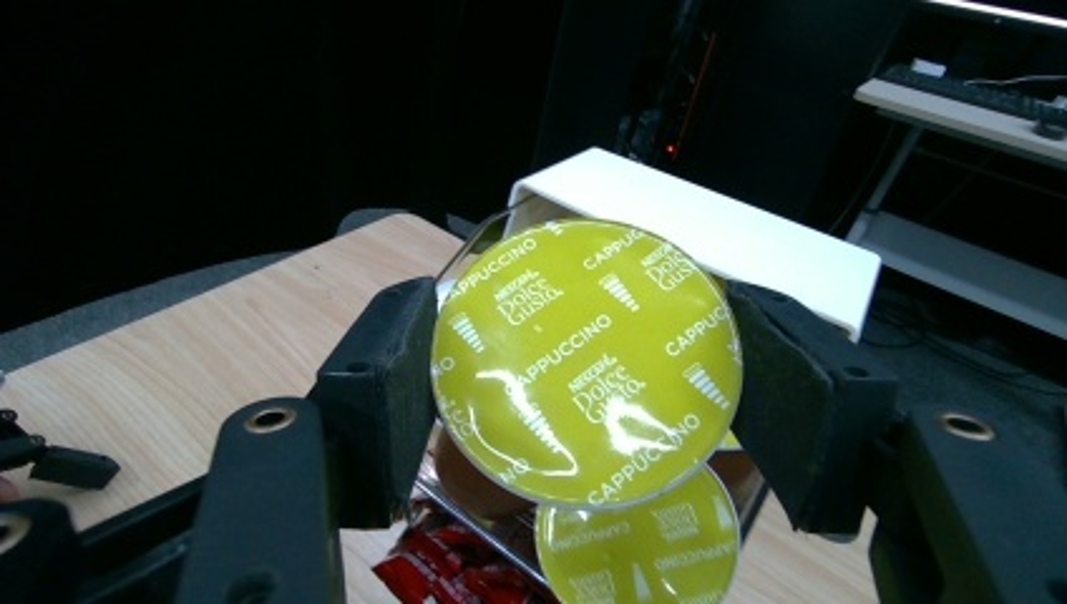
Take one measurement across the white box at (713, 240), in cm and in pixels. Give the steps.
Physical size ≈ 13.5 cm
Edge pixels: (522, 181), (871, 290)
Apparent size = √((871 - 522)² + (290 - 181)²) = 366 px
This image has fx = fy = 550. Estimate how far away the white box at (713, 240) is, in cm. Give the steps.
Distance = focal length × physical size / apparent size = 550 × 13.5 / 366 = 20.3 cm
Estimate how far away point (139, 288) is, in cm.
127.7
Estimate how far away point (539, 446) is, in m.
0.08
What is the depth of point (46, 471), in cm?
32.3
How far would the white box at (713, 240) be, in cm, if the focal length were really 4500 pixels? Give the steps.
Distance = focal length × physical size / apparent size = 4500 × 13.5 / 366 = 166.0 cm
